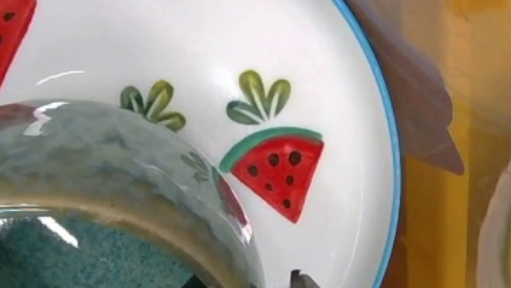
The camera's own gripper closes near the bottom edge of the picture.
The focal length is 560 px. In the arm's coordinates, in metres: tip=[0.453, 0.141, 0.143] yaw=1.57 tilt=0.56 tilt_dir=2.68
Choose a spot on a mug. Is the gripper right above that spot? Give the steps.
Mug: at (37, 230)
Spot straight below the gripper: (250, 281)
Gap right in the picture ≈ -0.058 m
Gap up in the picture ≈ 0.000 m
Picture right, in the arm's axes = (cos(yaw), sin(yaw)) = (cos(1.57), sin(1.57)) = (0.001, 1.000)
Picture up, in the arm's axes = (-sin(yaw), cos(yaw)) = (-1.000, 0.001)
Move = gap right × picture right + gap up × picture up = -0.058 × (0.001, 1.000) + 0.000 × (-1.000, 0.001) = (0.000, -0.058) m
New position = tip + move = (0.453, 0.141) + (0.000, -0.058) = (0.453, 0.083) m
Length of the move = √(0.000² + (-0.058)²) = 0.058 m
Lined up (within 0.02 m)? 0.058 ≥ 0.02, so no
